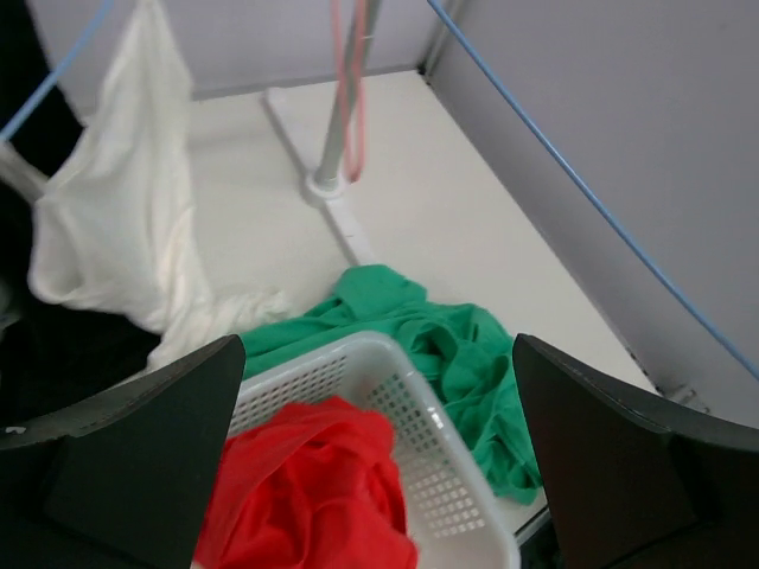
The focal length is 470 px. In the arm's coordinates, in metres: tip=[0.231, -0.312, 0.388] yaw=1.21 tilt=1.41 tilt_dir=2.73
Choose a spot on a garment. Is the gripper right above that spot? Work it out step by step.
Garment: at (306, 497)
Going straight down, the gripper lands at: (288, 469)
Gap right in the picture ≈ 0.016 m
Gap up in the picture ≈ -0.020 m
Picture right, in the arm's axes = (cos(yaw), sin(yaw)) = (cos(1.21), sin(1.21)) = (0.353, 0.936)
Picture up, in the arm's axes = (-sin(yaw), cos(yaw)) = (-0.936, 0.353)
Move = gap right × picture right + gap up × picture up = 0.016 × (0.353, 0.936) + (-0.020) × (-0.936, 0.353) = (0.024, 0.008) m
Goal = tip + move = (0.231, -0.312) + (0.024, 0.008) = (0.255, -0.304) m
Length of the move = √(0.024² + 0.008²) = 0.025 m
Lined up (within 0.02 m)? 0.025 ≥ 0.02, so no
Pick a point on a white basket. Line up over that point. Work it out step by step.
White basket: at (364, 368)
Going straight down, the gripper lands at: (288, 469)
Gap right in the picture ≈ 0.074 m
Gap up in the picture ≈ 0.111 m
Picture right, in the arm's axes = (cos(yaw), sin(yaw)) = (cos(1.21), sin(1.21)) = (0.353, 0.936)
Picture up, in the arm's axes = (-sin(yaw), cos(yaw)) = (-0.936, 0.353)
Move = gap right × picture right + gap up × picture up = 0.074 × (0.353, 0.936) + 0.111 × (-0.936, 0.353) = (-0.078, 0.108) m
Goal = tip + move = (0.231, -0.312) + (-0.078, 0.108) = (0.153, -0.204) m
Length of the move = √((-0.078)² + 0.108²) = 0.133 m
Lined up already (within 0.02 m)? 0.133 ≥ 0.02, so no
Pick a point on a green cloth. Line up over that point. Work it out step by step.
Green cloth: at (457, 344)
Going straight down, the gripper lands at: (288, 469)
Gap right in the picture ≈ 0.174 m
Gap up in the picture ≈ 0.143 m
Picture right, in the arm's axes = (cos(yaw), sin(yaw)) = (cos(1.21), sin(1.21)) = (0.353, 0.936)
Picture up, in the arm's axes = (-sin(yaw), cos(yaw)) = (-0.936, 0.353)
Move = gap right × picture right + gap up × picture up = 0.174 × (0.353, 0.936) + 0.143 × (-0.936, 0.353) = (-0.072, 0.213) m
Goal = tip + move = (0.231, -0.312) + (-0.072, 0.213) = (0.159, -0.099) m
Length of the move = √((-0.072)² + 0.213²) = 0.225 m
Lined up already (within 0.02 m)? 0.225 ≥ 0.02, so no
